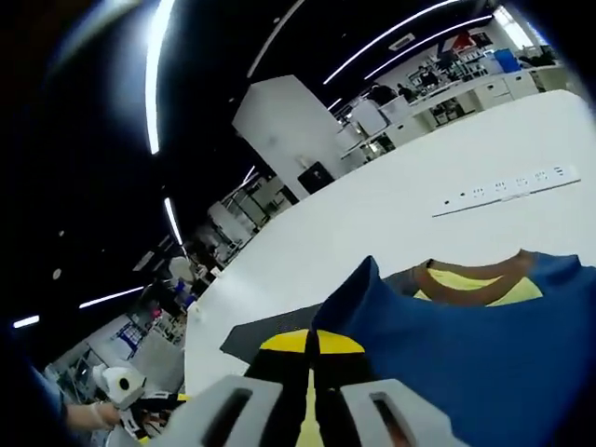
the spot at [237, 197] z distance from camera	207 inches
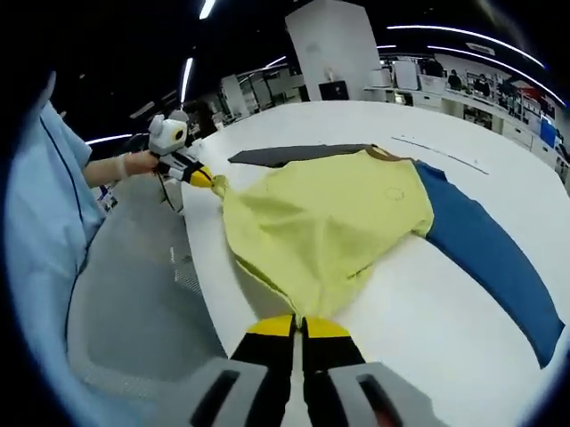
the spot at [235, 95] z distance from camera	166 inches
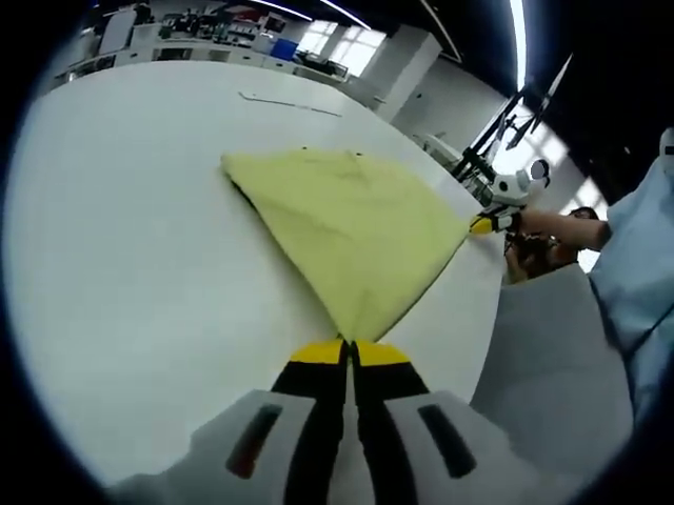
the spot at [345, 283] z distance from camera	6 inches
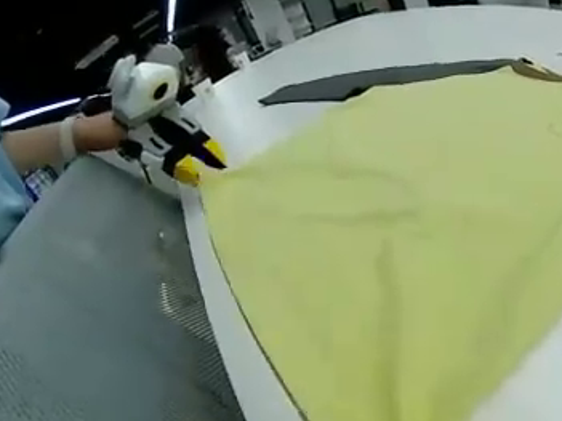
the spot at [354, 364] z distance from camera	6 inches
